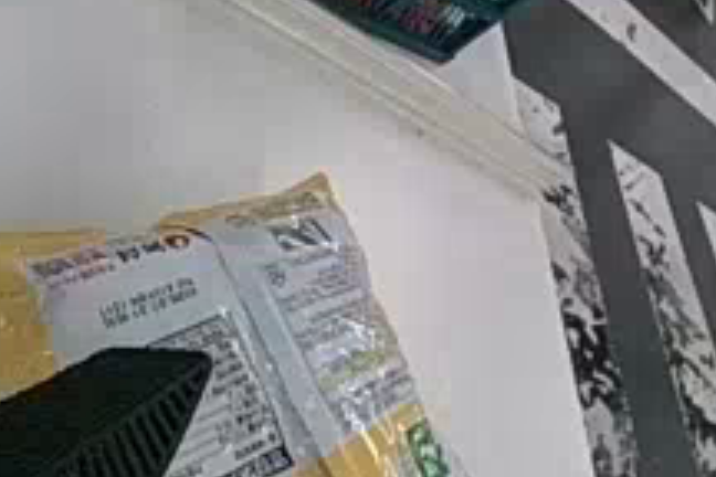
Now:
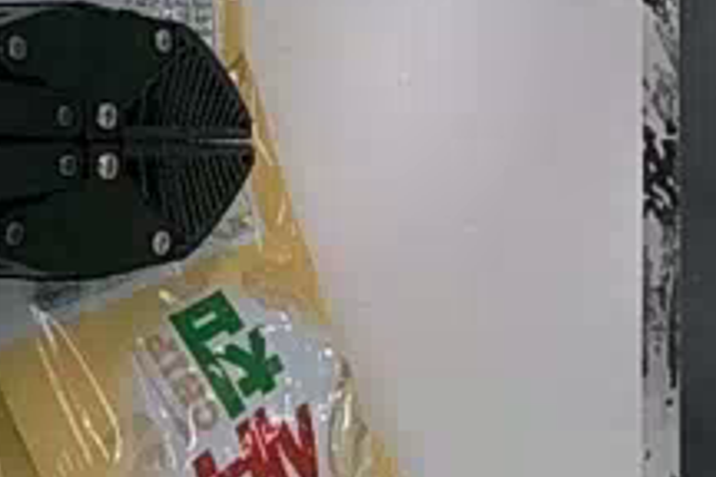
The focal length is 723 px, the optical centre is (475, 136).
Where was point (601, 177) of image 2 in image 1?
[536, 363]
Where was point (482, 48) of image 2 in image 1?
[428, 279]
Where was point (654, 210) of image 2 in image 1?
[600, 396]
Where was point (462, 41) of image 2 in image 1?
[413, 277]
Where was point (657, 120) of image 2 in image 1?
[584, 308]
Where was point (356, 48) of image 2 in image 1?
hidden
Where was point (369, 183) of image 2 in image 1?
hidden
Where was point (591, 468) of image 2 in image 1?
out of view
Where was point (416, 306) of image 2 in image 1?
out of view
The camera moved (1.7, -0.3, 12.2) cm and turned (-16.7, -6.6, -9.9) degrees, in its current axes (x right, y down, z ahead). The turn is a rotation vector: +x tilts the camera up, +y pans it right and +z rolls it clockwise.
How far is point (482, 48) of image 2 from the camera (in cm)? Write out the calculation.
Match in image 1: (428, 279)
Lens distortion: small
Corrected for the turn = (428, 279) rotated by (16.7, 6.6, 9.9) degrees = (506, 64)
Parallax in x = 506 − 482 = 24 px
Pixels from centre = 506 − 475 = 31 px
Depth = (focal length × move right − pixels from centre × move ahead) ÷ parallax = (723 × 1.7 − 31 × 12.2) ÷ 24 = (1229.1 − 378.2) ÷ 24 = 850.9 ÷ 24 = 35.5 cm
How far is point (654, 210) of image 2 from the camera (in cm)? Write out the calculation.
Match in image 1: (600, 396)
Lens distortion: small
Corrected for the turn = (600, 396) rotated by (16.7, 6.6, 9.9) degrees = (650, 202)
Parallax in y = 202 − 210 = -8 px, too small to triangulate
Depth by eye ≈ 190.2 cm
